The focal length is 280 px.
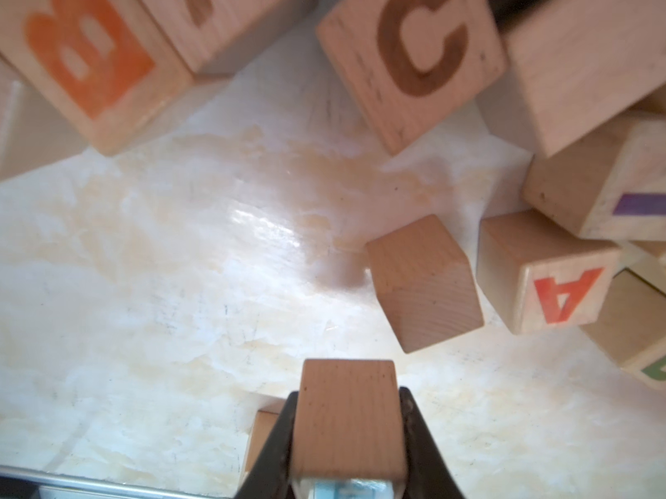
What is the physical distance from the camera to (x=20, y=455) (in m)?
0.190

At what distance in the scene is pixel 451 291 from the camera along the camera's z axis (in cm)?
8.5

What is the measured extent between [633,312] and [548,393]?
0.081 meters

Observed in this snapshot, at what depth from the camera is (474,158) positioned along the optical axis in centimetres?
9.3

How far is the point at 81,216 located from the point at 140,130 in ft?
0.217

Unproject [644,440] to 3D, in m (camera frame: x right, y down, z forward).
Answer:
(0.220, 0.126, 0.191)

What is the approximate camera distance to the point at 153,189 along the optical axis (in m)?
0.100

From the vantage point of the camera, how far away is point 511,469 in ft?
0.691

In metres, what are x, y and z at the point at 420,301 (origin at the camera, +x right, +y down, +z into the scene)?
(0.027, 0.015, 0.087)

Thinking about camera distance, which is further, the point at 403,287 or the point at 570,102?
the point at 403,287

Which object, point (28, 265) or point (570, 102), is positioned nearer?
point (570, 102)

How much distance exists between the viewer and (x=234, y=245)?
0.366 feet

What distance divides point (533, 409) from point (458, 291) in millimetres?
145

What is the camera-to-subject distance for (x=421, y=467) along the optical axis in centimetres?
6.4

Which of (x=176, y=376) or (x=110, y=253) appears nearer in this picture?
(x=110, y=253)

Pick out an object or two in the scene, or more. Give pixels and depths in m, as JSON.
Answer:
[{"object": "light-wood letter block", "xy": [348, 427], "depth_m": 0.075}]

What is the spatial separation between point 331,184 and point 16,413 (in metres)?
0.223

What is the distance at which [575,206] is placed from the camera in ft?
0.249
